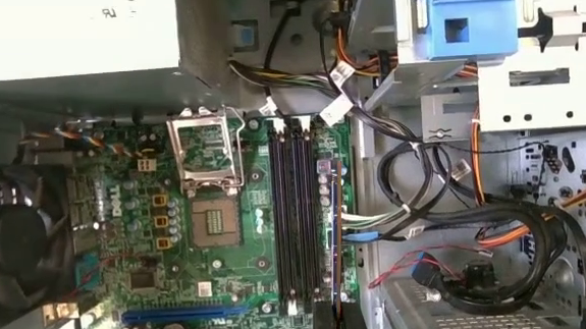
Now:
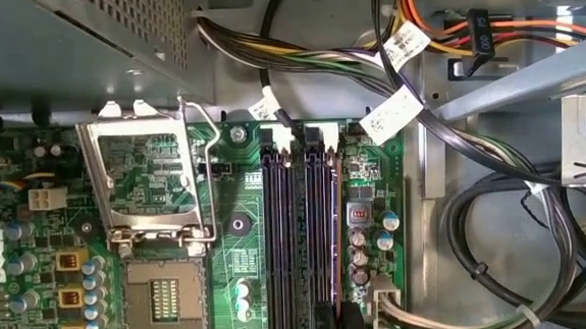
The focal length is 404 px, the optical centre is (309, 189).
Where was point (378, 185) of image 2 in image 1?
[335, 150]
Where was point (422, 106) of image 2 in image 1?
[352, 104]
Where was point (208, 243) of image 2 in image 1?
[239, 187]
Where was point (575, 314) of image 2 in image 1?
[440, 213]
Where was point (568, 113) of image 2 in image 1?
[424, 105]
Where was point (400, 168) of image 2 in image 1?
[347, 140]
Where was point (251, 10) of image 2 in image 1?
[258, 52]
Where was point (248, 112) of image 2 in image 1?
[259, 111]
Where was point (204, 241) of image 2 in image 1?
[236, 186]
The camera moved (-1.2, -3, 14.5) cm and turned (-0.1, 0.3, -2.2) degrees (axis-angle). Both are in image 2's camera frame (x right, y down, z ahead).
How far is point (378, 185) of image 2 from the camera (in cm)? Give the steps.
In image 1: (335, 150)
Lens distortion: small
With the camera's turn undone = (335, 150) rotated by (0.1, -0.3, 2.2) degrees = (334, 150)
Parallax in x = 334 − 378 = -44 px
Pixels from centre = 334 − 309 = 25 px
Depth = (focal length × move right − pixels from centre × move ahead) ÷ parallax = (404 × (-1.2) − 25 × 14.5) ÷ (-44) = (-484.8 − 362.5) ÷ (-44) = -847.3 ÷ (-44) = 19.3 cm
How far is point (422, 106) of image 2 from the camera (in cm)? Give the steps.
In image 1: (352, 104)
Lens distortion: small
With the camera's turn undone = (352, 104) rotated by (0.1, -0.3, 2.2) degrees = (353, 105)
Parallax in x = 353 − 422 = -69 px
Pixels from centre = 353 − 309 = 44 px
Depth = (focal length × move right − pixels from centre × move ahead) ÷ parallax = (404 × (-1.2) − 44 × 14.5) ÷ (-69) = (-484.8 − 638) ÷ (-69) = -1122.8 ÷ (-69) = 16.3 cm
